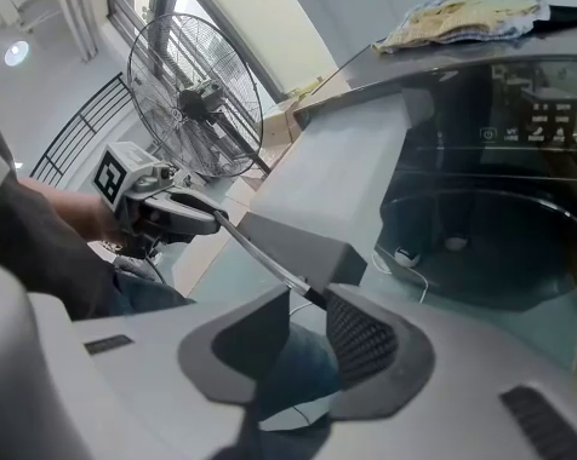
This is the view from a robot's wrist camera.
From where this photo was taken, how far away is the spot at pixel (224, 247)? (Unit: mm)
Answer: The spot at pixel (224, 247) sits about 1998mm away.
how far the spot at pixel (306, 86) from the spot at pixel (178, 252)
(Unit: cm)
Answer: Approximately 297.9cm.
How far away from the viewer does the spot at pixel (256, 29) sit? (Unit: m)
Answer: Depth: 0.965m.
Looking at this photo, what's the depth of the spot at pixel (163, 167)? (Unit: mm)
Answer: Around 245mm.
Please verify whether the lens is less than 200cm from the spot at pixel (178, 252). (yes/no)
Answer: No
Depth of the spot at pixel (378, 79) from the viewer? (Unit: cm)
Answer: The depth is 15.1cm.
